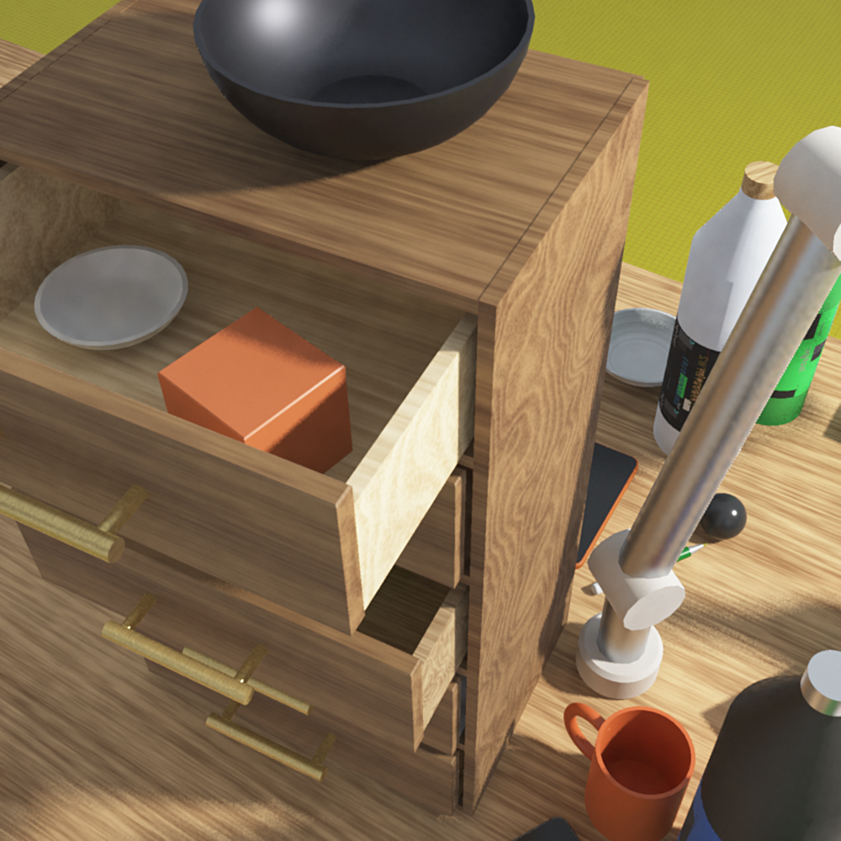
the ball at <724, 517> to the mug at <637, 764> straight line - 24.0 centimetres
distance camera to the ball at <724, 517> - 99.6 centimetres
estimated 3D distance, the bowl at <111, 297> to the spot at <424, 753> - 38.6 centimetres
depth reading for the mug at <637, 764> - 87.7 centimetres
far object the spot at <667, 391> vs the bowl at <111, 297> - the spot at <667, 391>
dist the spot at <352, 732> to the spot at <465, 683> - 12.8 centimetres
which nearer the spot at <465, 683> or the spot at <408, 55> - the spot at <408, 55>
